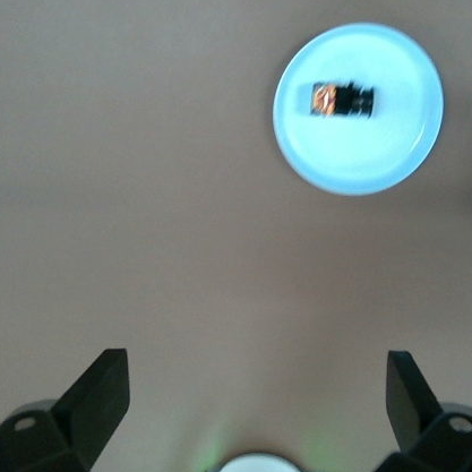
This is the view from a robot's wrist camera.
Prompt: Ignore everything else; how wide is the light blue plate?
Response: around 19.0 centimetres

